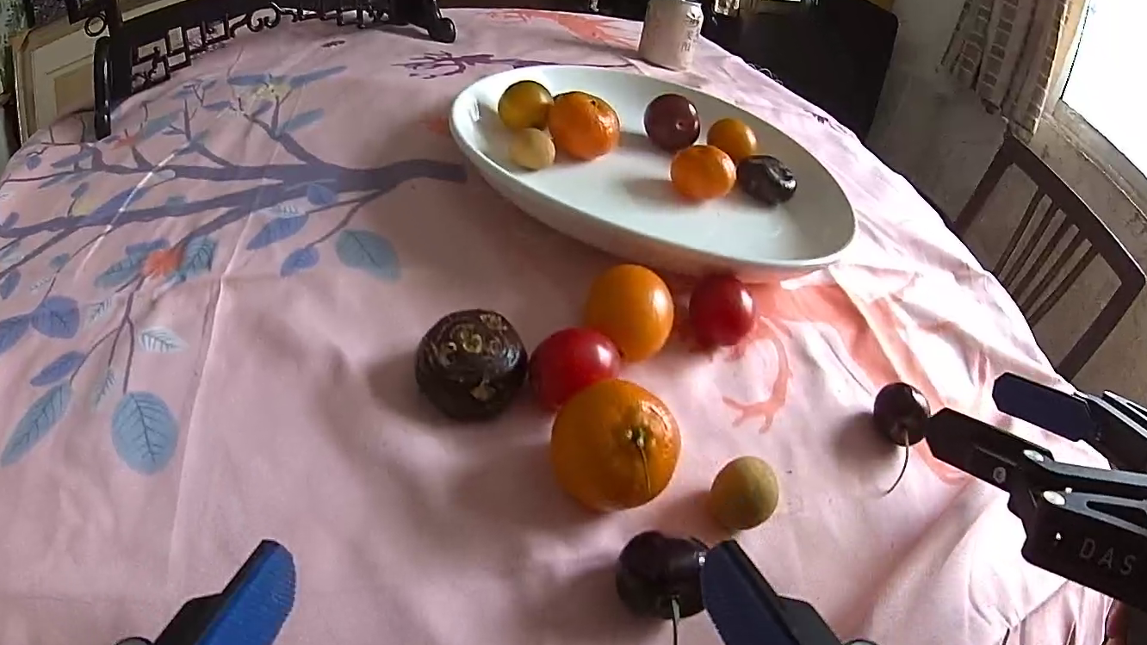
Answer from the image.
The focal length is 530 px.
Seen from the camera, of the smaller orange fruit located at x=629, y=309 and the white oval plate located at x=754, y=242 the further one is the white oval plate.
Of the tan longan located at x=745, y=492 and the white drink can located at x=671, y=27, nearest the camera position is the tan longan.
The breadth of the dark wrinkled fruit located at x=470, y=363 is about 0.04 meters.
